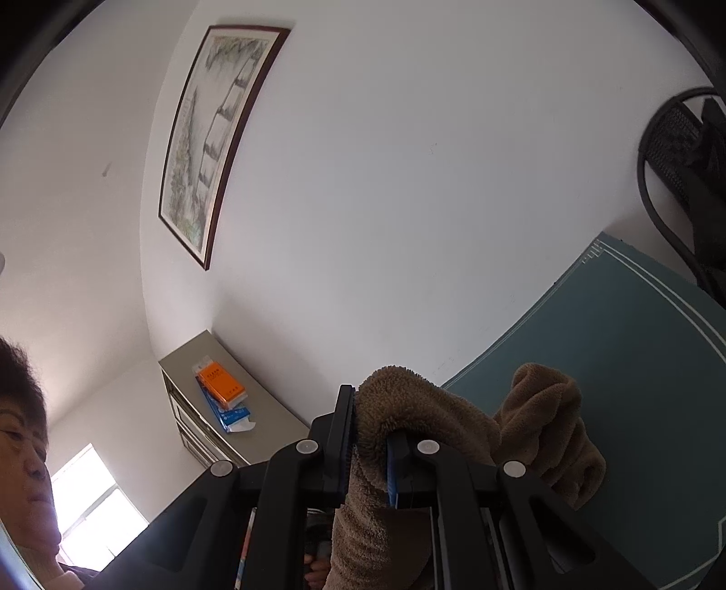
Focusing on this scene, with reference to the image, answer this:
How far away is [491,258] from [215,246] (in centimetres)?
128.8

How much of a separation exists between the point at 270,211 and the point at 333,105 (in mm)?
489

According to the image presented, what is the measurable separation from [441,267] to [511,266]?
8.32 inches

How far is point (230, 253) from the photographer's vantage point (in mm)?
1244

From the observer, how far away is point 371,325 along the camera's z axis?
1033mm

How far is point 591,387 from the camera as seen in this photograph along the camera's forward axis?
0.872 feet

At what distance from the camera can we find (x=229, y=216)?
45.28 inches

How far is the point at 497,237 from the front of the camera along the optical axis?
0.697 m

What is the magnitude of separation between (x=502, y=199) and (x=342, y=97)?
0.587m

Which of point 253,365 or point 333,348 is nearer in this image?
point 333,348

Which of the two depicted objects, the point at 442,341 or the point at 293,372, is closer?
the point at 442,341

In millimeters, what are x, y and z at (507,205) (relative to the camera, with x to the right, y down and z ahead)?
(374, -302, 644)

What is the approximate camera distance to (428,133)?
646 millimetres

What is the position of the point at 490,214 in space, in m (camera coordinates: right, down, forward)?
(0.334, -0.283, 0.677)

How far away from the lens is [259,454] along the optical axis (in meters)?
1.292

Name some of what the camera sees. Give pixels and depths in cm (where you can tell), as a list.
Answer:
- mat (635, 363)
- black mesh chair (681, 150)
- grey cabinet (236, 408): 133.7 cm
- framed painting (213, 135): 97.7 cm

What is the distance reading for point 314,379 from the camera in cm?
133.8
